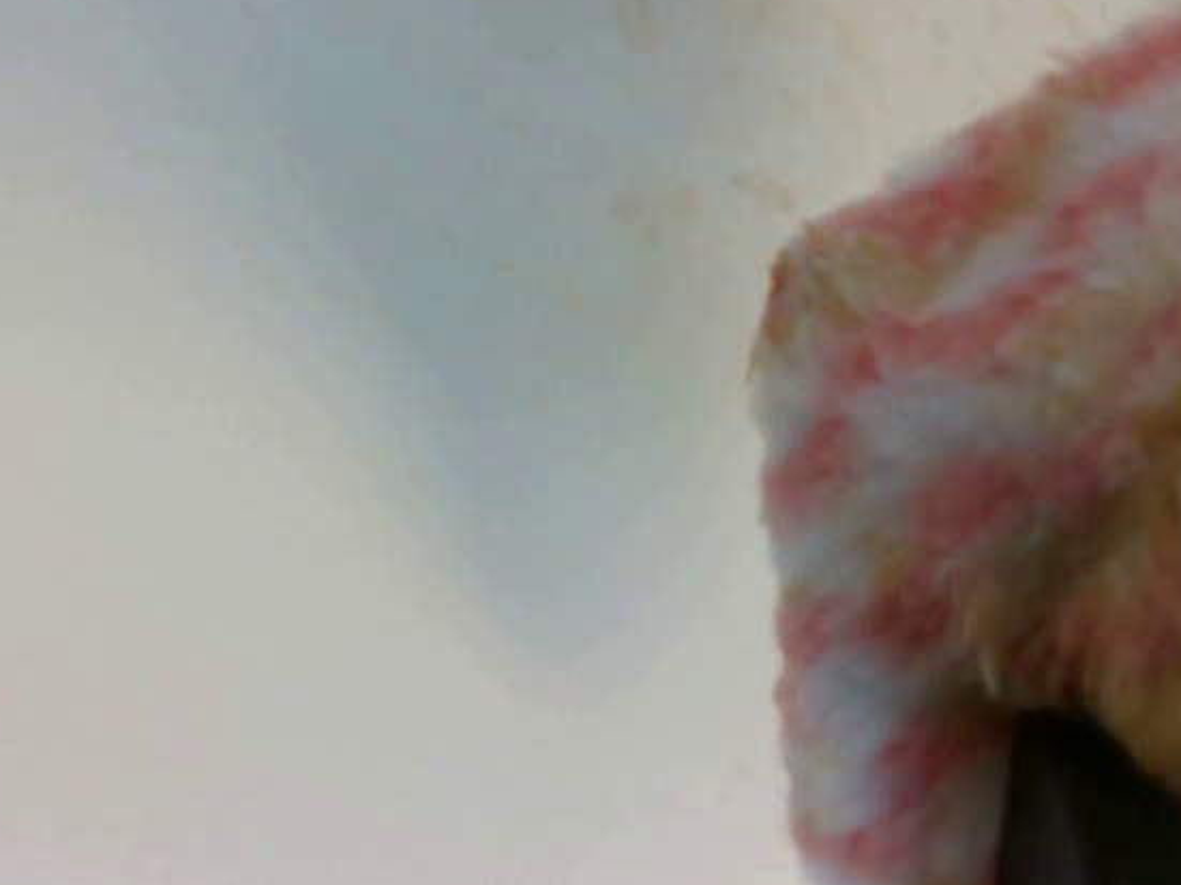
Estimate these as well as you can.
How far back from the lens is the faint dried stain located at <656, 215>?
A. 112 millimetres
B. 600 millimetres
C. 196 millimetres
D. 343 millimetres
C.
